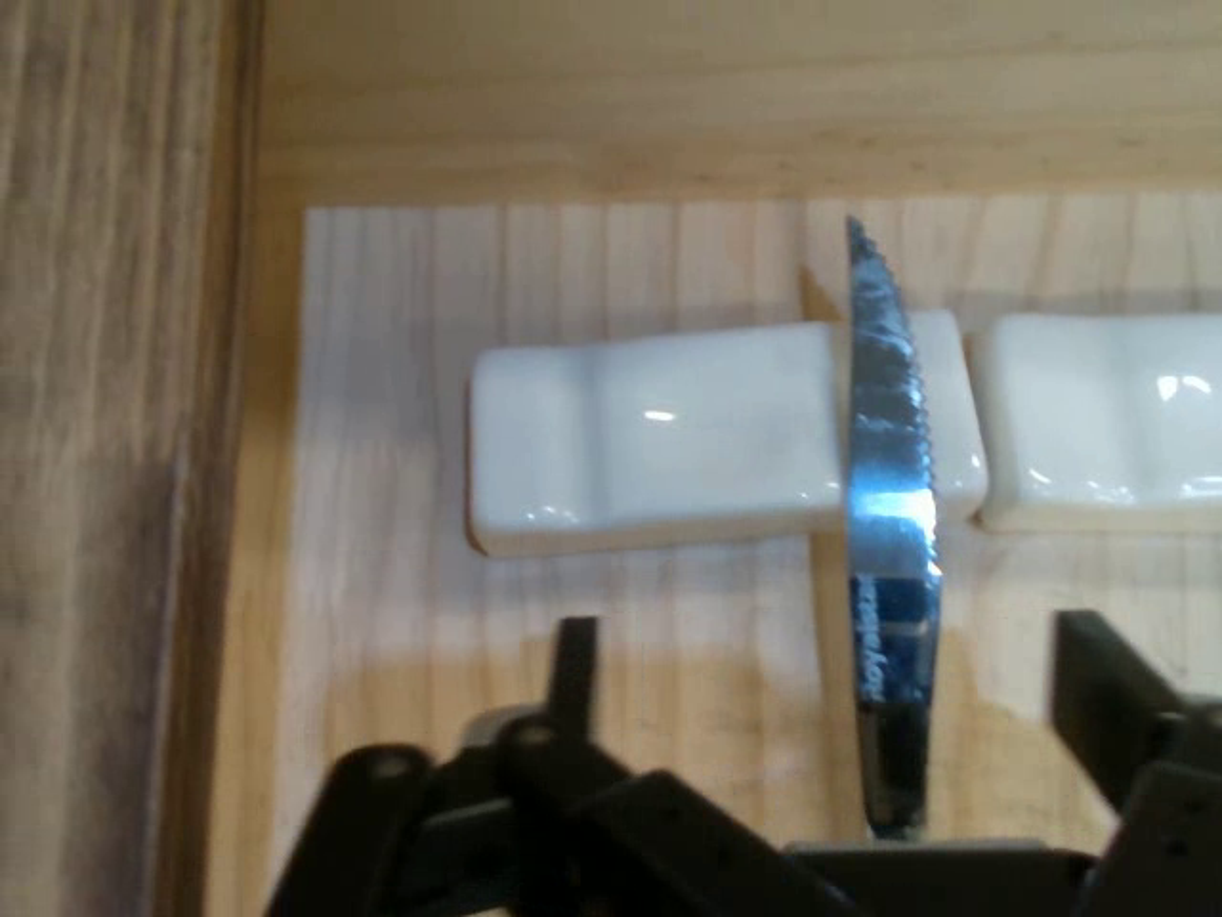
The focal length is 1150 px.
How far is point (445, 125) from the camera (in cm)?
23.4
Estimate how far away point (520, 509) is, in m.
0.237
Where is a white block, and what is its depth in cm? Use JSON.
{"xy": [1100, 409], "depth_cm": 23.3}
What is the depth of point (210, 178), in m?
0.158
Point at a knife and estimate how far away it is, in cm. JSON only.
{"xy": [892, 545], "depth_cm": 22.6}
